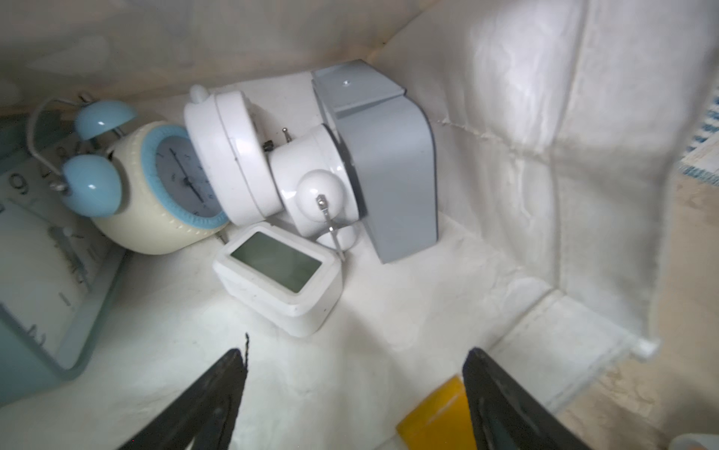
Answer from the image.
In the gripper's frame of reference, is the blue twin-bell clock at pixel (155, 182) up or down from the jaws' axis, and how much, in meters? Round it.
0.04 meters up

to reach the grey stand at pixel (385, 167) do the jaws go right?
yes

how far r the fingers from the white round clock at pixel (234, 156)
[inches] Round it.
~5 inches

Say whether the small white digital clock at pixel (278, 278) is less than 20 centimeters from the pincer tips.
yes

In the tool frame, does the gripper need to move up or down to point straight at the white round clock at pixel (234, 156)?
up

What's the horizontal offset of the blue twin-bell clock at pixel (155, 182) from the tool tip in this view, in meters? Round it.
0.13 meters to the left

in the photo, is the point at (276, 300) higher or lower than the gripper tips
higher

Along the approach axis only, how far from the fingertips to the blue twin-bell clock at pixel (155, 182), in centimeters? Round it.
~9 centimeters

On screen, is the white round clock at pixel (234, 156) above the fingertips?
yes

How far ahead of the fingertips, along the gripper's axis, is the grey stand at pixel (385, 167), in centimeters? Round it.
~7 centimeters

